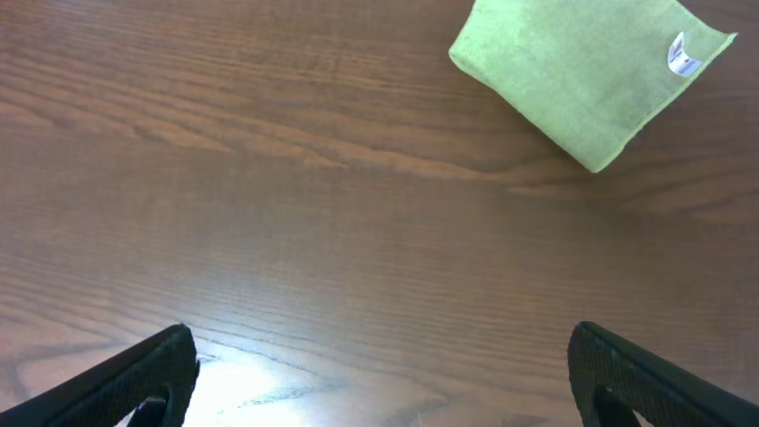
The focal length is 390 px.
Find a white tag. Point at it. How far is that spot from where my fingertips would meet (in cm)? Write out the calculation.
Where the fingertips would meet: at (375, 352), depth ≈ 9.5 cm
White tag: at (678, 53), depth ≈ 34.1 cm
Ahead = object depth − fingertip depth = 34.1 − 9.5 = 24.6 cm
Right of the fingertips ≈ 27.1 cm
Down from the fingertips ≈ -17.6 cm
Straight-line distance = √(ahead² + right² + down²) = √(24.6² + 27.1² + (-17.6)²) = 40.6 cm
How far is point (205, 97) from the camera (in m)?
0.361
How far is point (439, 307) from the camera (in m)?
0.321
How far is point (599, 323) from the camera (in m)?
0.314
